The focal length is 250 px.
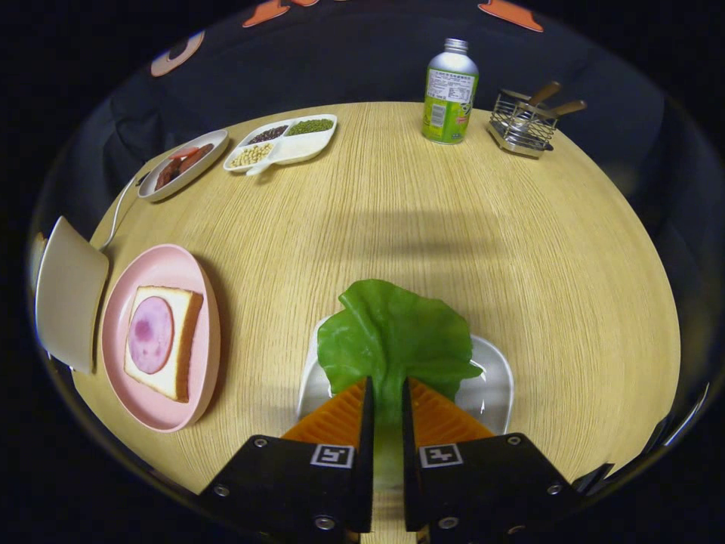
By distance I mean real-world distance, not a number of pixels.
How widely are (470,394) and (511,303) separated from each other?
8.8cm

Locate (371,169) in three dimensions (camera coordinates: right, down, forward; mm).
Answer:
(8, -136, 266)

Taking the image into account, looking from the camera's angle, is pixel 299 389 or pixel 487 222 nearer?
pixel 299 389

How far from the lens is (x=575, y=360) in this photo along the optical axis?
0.445 feet

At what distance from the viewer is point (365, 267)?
0.20m

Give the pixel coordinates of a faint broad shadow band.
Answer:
(420, 245)

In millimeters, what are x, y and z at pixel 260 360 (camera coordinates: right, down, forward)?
(-81, 77, 170)

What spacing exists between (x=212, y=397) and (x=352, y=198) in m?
0.25

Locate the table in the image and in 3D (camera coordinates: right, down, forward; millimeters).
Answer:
(504, 249), at (126, -24, 197)

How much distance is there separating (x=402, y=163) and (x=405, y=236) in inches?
4.94

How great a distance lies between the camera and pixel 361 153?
11.31 inches

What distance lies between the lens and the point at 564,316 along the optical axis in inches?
6.18

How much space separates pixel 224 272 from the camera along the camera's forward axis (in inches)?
8.48

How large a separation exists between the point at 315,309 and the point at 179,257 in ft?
0.53

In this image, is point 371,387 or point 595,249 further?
point 595,249

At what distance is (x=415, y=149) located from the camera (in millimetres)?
280

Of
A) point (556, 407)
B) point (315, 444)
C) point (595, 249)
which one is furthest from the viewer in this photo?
point (595, 249)

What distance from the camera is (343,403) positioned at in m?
0.11

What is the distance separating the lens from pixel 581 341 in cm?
14.3
